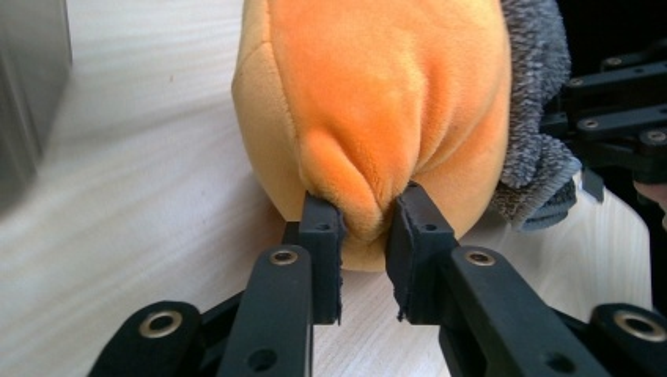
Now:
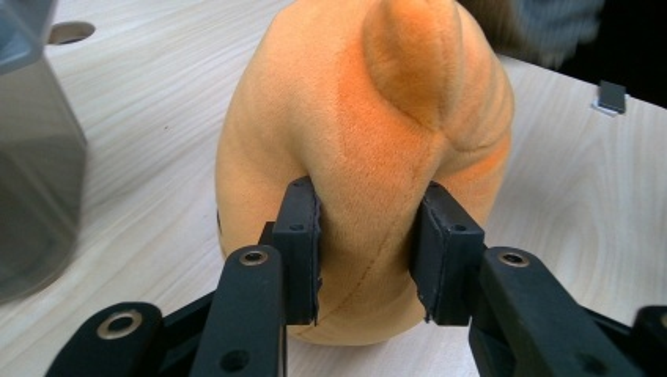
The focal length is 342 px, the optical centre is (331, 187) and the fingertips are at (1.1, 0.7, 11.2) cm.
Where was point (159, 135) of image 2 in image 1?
[162, 85]
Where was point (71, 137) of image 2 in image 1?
[61, 52]
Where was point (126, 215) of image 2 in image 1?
[104, 166]
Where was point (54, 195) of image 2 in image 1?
[30, 120]
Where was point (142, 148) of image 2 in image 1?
[139, 92]
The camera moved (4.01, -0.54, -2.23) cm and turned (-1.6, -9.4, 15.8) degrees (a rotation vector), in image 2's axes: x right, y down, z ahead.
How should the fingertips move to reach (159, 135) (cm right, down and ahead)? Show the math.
Match in image 1: (162, 85)
Lens distortion: small
Without the rotation = (162, 85) rotated by (1.6, 9.4, -15.8) degrees = (205, 122)
Parallax in x = 205 − 159 = 46 px
Pixels from centre = 205 − 331 = -126 px
Depth = (focal length × move right − pixels from centre × move ahead) / parallax = (342 × 4.01 − (-126) × (-2.23)) / 46 = (1371.42 − 280.98) / 46 = 1090.44 / 46 = 23.7 cm
Right of the camera = (x − centre x) × depth / focal length = (159 − 331) × 23.7 / 342 = -11.9 cm
Down from the camera = (y − centre y) × depth / focal length = (135 − 187) × 23.7 / 342 = -3.6 cm
From the fingertips = (right, down, depth) − fingertips = (-11.9, -3.6, 23.7) − (1.1, 0.7, 11.2) = (-13.0, -4.3, 12.5) cm
If I closed now, would that point be between the fingertips? no
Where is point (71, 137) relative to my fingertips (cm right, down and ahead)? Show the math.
Match in image 1: (61, 52)
Lens distortion: small
Without the rotation = (61, 52) rotated by (1.6, 9.4, -15.8) degrees = (116, 120)
Parallax in x = 116 − 71 = 45 px
Pixels from centre = 116 − 331 = -215 px
Depth = (focal length × move right − pixels from centre × move ahead) / parallax = (342 × 4.01 − (-215) × (-2.23)) / 45 = (1371.42 − 479.45) / 45 = 891.97 / 45 = 19.8 cm
Right of the camera ≈ -15.3 cm
Down from the camera ≈ -2.9 cm
From the fingertips = (right, down, depth) − fingertips = (-15.3, -2.9, 19.8) − (1.1, 0.7, 11.2) = (-16.4, -3.6, 8.6) cm
If I closed now, would that point be between the fingertips? no
